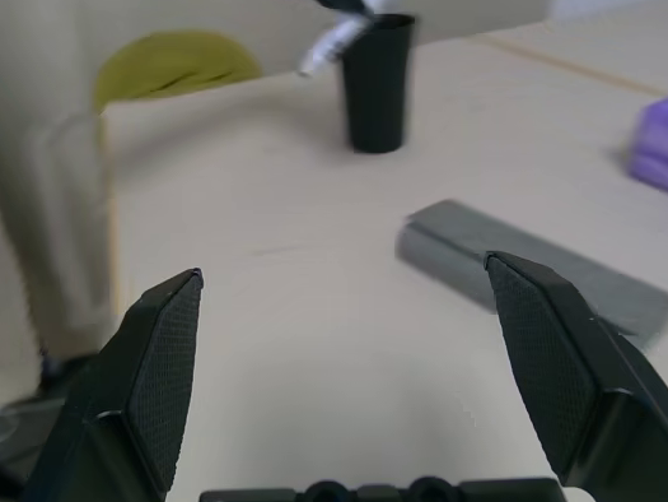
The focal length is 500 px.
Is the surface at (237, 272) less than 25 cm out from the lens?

No

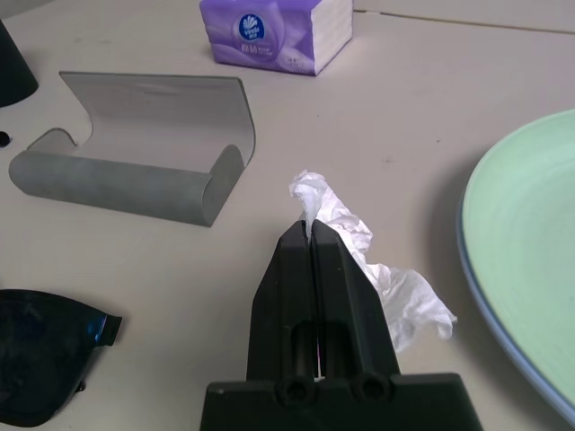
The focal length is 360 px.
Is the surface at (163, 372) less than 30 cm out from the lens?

Yes

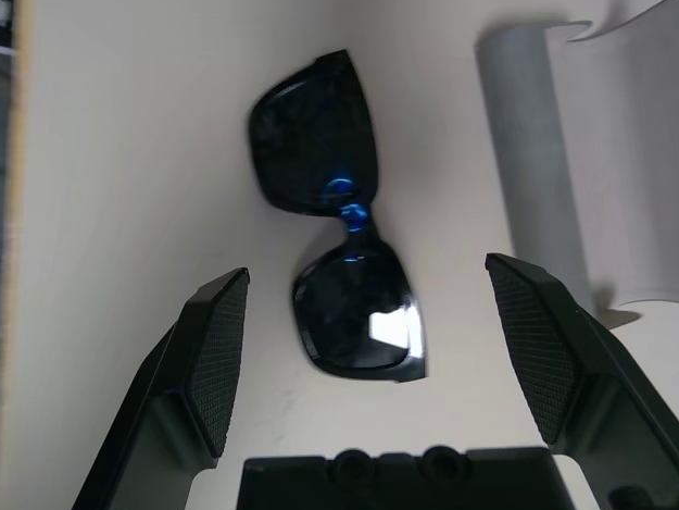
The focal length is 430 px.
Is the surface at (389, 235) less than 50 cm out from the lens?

Yes

